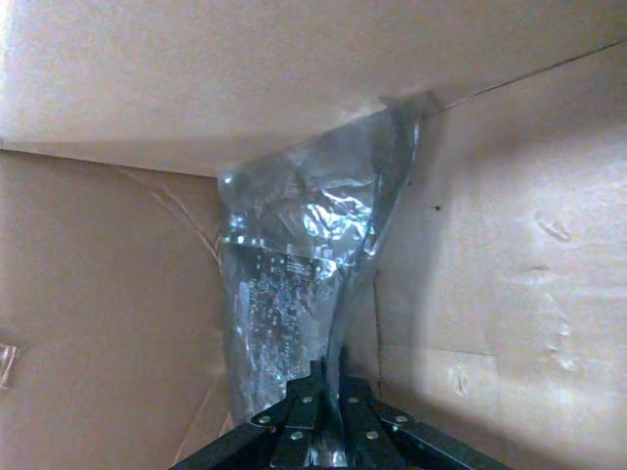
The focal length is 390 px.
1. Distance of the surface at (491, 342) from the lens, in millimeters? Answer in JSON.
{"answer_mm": 160}
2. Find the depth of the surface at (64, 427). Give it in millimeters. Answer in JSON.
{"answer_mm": 204}
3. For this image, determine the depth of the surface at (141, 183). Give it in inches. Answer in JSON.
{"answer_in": 9.5}
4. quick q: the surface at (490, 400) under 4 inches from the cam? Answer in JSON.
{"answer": false}
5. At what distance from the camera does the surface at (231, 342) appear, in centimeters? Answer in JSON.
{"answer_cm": 26.4}
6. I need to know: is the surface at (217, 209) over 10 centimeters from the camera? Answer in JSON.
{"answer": true}
